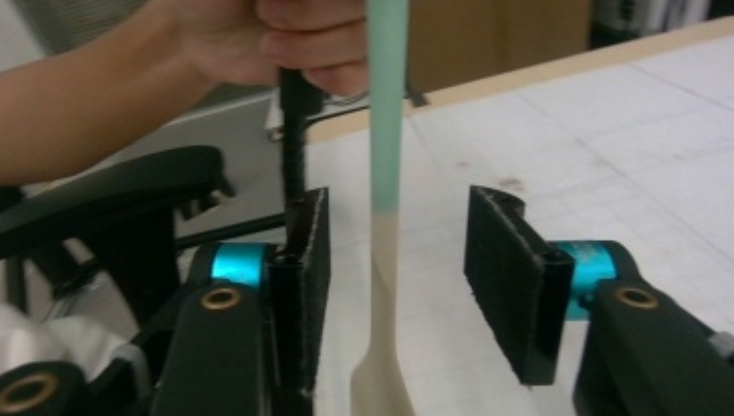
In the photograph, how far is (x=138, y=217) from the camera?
0.413 metres

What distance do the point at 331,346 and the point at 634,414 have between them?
221 mm

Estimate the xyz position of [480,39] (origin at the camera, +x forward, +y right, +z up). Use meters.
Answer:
(1.869, 0.482, 0.715)

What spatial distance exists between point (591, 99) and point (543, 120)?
0.201ft

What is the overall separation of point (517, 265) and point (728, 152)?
352mm

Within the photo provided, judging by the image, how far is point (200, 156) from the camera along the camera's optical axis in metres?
0.450

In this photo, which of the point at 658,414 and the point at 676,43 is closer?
the point at 658,414

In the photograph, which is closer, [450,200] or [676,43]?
[450,200]

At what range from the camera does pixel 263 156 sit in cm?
223.3

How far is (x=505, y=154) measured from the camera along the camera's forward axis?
0.398 m

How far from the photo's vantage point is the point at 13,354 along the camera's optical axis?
284mm

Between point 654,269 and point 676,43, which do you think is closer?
point 654,269

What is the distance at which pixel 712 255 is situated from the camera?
0.855ft

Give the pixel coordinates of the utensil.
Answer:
[388,118]

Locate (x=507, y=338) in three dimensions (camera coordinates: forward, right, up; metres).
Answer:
(0.089, 0.028, -0.026)

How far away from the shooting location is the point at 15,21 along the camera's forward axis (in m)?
2.188

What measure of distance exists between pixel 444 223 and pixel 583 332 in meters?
0.127

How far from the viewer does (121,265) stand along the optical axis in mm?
432
